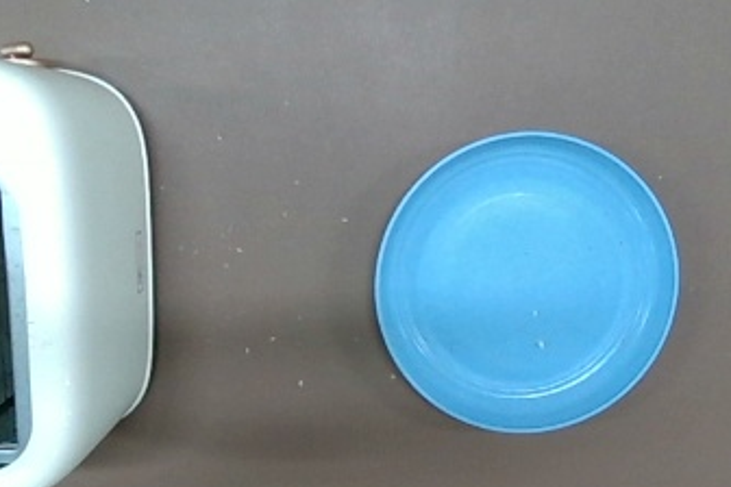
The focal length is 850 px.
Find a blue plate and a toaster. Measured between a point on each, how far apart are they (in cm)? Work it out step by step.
Blue plate: pixel (525, 288), depth ≈ 56.5 cm
Toaster: pixel (16, 161), depth ≈ 39.3 cm
Gap across the image ≈ 27.5 cm
Depth gap = 56.5 − 39.3 = 17.2 cm
Distance = √(gap across the image² + depth gap²) = √(27.5² + 17.2²) = 32.4 cm
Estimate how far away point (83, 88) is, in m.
0.47
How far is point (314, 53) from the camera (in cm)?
54.5
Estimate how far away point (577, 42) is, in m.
0.55
